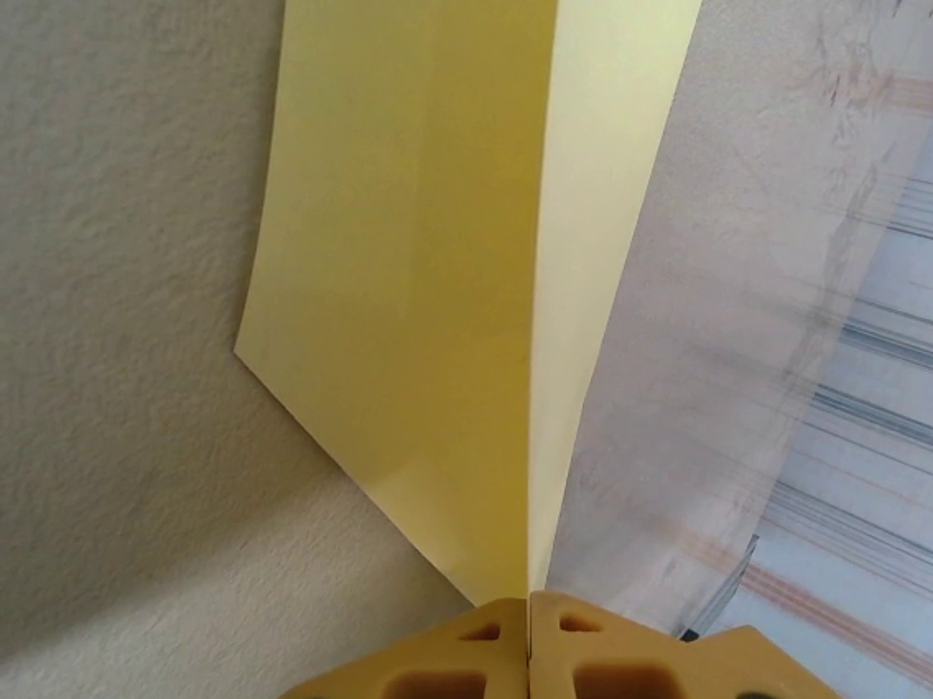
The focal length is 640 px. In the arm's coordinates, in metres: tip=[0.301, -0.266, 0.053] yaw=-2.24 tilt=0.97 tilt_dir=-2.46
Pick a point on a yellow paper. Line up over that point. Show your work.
Yellow paper: at (466, 143)
Going straight down, the gripper lands at: (455, 577)
Offset right in the picture ~ 0.012 m
Offset up in the picture ~ 0.062 m
Picture right, in the arm's axes = (cos(yaw), sin(yaw)) = (cos(-2.24), sin(-2.24)) = (-0.620, -0.784)
Picture up, in the arm's axes = (-sin(yaw), cos(yaw)) = (0.784, -0.620)
Move = offset right * picture right + offset up * picture up = 0.012 * (-0.620, -0.784) + 0.062 * (0.784, -0.620) = (0.041, -0.048) m
New position = tip + move = (0.301, -0.266) + (0.041, -0.048) = (0.342, -0.314) m
Distance to move = sqrt(0.041**2 + (-0.048)**2) = 0.063 m
Lined up to begin with (within 0.02 m)? 0.063 >= 0.02, so no
